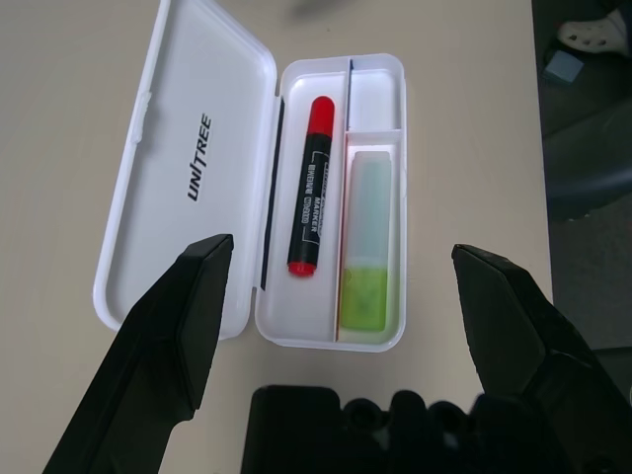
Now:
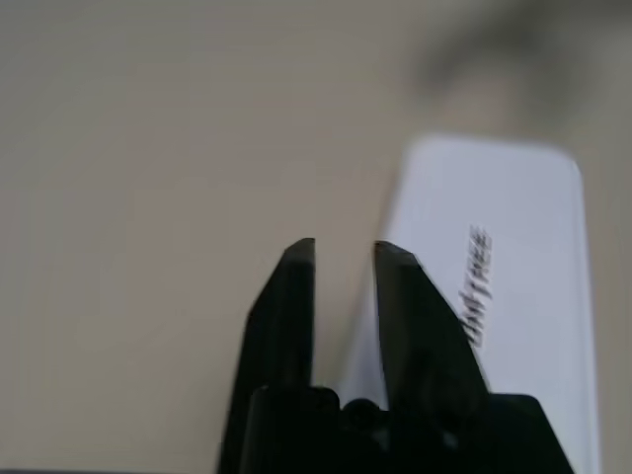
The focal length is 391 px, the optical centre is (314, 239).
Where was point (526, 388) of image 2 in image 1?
[379, 240]
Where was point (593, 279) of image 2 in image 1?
[423, 158]
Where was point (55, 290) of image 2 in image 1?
[46, 254]
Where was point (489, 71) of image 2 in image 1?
out of view
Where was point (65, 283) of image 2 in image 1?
[52, 247]
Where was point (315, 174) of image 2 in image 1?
hidden
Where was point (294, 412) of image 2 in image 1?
on the gripper
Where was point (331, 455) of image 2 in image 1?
on the gripper
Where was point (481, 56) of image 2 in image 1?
out of view
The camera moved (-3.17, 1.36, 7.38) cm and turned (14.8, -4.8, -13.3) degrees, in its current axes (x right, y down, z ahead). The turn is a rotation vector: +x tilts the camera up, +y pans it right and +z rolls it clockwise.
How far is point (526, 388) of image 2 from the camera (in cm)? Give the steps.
In image 1: (379, 240)
Lens distortion: small
Without the rotation = (379, 240) rotated by (-14.8, 4.8, 13.3) degrees = (402, 364)
Disparity in x = 402 - 526 = -124 px
Pixels from centre = 402 - 314 = 88 px
Depth = (focal length * move right - pixels from centre * move ahead) / disparity = (391 * (-3.17) - 88 * 7.38) / (-124) = (-1239.47 - 649.44) / (-124) = -1888.91 / (-124) = 15.2 cm
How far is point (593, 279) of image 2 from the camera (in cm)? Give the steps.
In image 1: (423, 158)
Lens distortion: small
Without the rotation = (423, 158) rotated by (-14.8, 4.8, 13.3) degrees = (462, 290)
Disparity in x = 462 - 593 = -131 px
Pixels from centre = 462 - 314 = 148 px
Depth = (focal length * move right - pixels from centre * move ahead) / disparity = (391 * (-3.17) - 148 * 7.38) / (-131) = (-1239.47 - 1092.24) / (-131) = -2331.71 / (-131) = 17.8 cm
